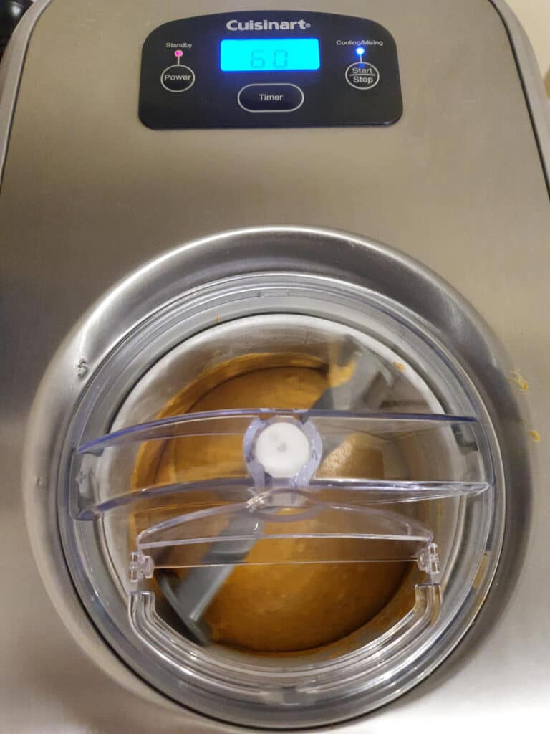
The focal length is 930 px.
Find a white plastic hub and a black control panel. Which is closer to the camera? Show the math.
White plastic hub: at (282, 449), depth ~ 39.4 cm
Black control panel: at (269, 72), depth ~ 47.9 cm
Comparison: 39.4 < 47.9
Closer to the camera: white plastic hub
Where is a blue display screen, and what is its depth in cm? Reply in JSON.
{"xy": [270, 54], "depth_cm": 48.1}
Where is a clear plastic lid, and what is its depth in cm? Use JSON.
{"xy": [291, 459], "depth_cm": 39.3}
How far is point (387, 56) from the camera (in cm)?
48.4
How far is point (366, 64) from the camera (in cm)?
48.2
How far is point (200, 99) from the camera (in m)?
0.474
